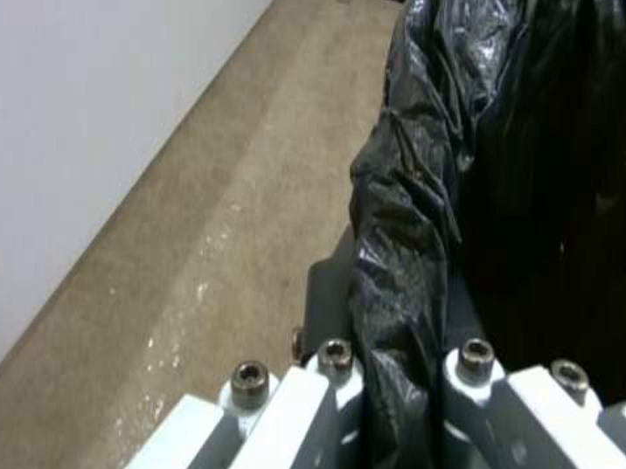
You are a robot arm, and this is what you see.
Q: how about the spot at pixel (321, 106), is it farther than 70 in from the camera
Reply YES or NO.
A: NO
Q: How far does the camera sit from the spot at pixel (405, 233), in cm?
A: 10.8 cm from the camera.
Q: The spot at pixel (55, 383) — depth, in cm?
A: Close to 57.9 cm.
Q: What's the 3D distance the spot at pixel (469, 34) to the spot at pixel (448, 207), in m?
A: It comes to 0.051 m.
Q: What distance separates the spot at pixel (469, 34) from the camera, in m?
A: 0.136 m from the camera.
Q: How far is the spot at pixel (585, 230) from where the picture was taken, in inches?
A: Depth: 7.4 in.
